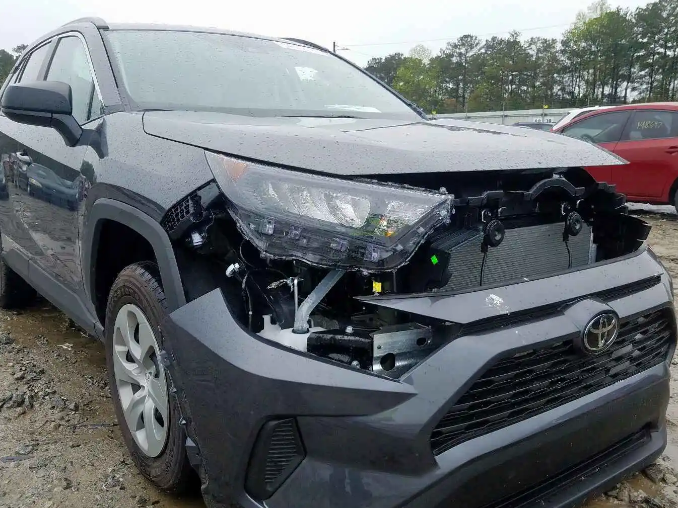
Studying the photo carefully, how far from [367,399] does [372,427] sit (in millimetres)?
66

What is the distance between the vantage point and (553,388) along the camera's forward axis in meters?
1.64

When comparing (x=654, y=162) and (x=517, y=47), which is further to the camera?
(x=517, y=47)

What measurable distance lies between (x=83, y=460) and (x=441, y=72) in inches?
3101

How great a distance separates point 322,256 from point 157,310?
0.61 metres

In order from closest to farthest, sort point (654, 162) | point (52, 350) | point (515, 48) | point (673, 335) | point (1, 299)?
1. point (673, 335)
2. point (52, 350)
3. point (1, 299)
4. point (654, 162)
5. point (515, 48)

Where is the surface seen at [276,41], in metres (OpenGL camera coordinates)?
(-0.34, 1.17, -3.35)

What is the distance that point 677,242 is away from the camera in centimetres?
660

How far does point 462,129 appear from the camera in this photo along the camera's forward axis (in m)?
2.31

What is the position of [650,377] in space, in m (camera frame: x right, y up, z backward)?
(0.98, -0.39, -1.92)

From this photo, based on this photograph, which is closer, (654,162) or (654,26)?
(654,162)

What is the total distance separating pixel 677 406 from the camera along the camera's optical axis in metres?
2.85

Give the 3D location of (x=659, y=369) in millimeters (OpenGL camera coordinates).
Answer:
(1030, -374, -1963)

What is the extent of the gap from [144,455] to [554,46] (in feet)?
236

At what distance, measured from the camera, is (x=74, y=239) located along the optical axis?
2449 millimetres

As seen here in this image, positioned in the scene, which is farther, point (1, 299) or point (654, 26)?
point (654, 26)

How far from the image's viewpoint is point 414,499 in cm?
139

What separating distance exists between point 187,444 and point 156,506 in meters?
0.51

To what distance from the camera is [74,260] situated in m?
2.51

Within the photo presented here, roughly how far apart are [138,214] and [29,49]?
285 cm

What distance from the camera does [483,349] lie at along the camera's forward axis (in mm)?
1445

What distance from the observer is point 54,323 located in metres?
4.10

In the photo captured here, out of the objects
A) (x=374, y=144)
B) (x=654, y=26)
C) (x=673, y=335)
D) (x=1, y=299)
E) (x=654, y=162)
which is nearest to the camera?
(x=374, y=144)
